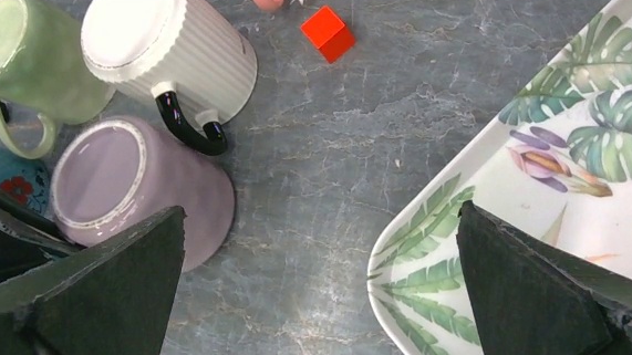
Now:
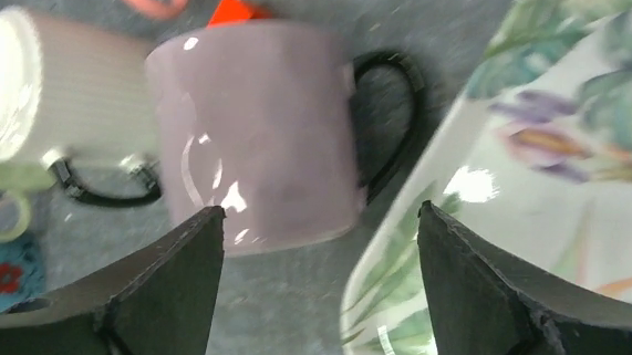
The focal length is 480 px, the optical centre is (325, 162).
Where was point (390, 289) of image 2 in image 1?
[407, 247]
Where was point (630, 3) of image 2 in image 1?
[610, 87]
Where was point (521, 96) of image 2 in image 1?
[532, 130]
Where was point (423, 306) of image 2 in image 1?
[434, 264]
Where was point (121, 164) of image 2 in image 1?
[200, 114]
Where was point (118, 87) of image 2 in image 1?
[220, 48]
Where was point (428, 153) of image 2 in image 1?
[465, 150]
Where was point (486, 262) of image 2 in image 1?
on the gripper
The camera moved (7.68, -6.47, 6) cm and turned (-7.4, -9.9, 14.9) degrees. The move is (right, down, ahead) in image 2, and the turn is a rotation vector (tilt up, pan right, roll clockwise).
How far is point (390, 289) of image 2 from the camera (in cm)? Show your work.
In image 1: (407, 247)
Lens distortion: small
With the camera's turn undone = (407, 247) rotated by (7.4, 9.9, -14.9) degrees = (506, 152)
Shift in y = 152 − 289 = -137 px
Pixels from centre = 152 − 162 = -10 px
Depth = (focal length × move down − pixels from centre × move ahead) / shift = (480 × (-6.47) − (-10) × 6) / (-137) = (-3105.6 − (-60)) / (-137) = -3045.6 / (-137) = 22.2 cm
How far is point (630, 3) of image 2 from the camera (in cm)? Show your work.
In image 1: (610, 87)
Lens distortion: small
With the camera's turn undone = (610, 87) rotated by (7.4, 9.9, -14.9) degrees = (707, -88)
Shift in y = -88 − 3 = -91 px
Pixels from centre = -88 − 162 = -250 px
Depth = (focal length × move down − pixels from centre × move ahead) / shift = (480 × (-6.47) − (-250) × 6) / (-91) = (-3105.6 − (-1500)) / (-91) = -1605.6 / (-91) = 17.6 cm
